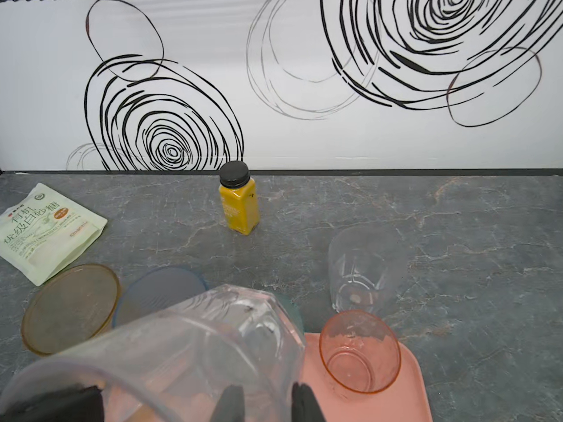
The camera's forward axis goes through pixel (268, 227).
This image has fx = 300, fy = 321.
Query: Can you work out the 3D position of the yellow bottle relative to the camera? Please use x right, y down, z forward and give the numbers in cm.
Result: (-3.4, -5.4, 41.7)
